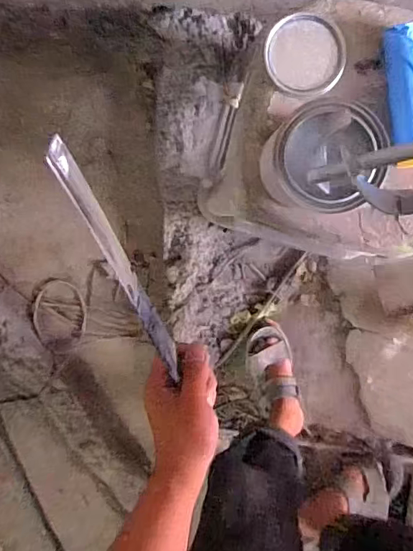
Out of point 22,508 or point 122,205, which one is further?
point 22,508

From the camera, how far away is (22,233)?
121.5 centimetres

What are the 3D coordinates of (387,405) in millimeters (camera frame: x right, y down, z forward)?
(438, 307, 1153)

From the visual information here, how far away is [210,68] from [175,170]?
0.804 feet

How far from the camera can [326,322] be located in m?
1.141

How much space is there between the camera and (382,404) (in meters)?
1.153

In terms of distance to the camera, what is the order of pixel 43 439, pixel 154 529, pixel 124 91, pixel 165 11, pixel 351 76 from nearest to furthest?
pixel 154 529 → pixel 351 76 → pixel 165 11 → pixel 124 91 → pixel 43 439

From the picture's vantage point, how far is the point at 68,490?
1.320 meters

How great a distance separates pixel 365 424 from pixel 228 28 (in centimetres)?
100.1

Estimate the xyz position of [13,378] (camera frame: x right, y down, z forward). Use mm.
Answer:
(-487, 252, 1212)

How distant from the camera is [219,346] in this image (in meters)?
1.172

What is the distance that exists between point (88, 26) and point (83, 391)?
93.0 centimetres

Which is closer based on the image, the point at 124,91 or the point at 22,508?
the point at 124,91

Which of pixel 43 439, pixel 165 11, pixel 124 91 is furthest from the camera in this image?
pixel 43 439

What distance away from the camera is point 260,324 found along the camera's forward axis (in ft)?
3.840

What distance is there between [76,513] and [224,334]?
63.7 cm

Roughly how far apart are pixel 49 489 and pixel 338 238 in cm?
113.2

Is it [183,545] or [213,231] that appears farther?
[213,231]

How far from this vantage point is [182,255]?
3.625 ft

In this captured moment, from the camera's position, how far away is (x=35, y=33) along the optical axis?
1153 mm

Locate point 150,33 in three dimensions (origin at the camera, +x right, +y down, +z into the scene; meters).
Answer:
(-0.137, -0.593, 1.069)

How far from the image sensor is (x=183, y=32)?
38.39 inches

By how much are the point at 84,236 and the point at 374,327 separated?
0.761 meters
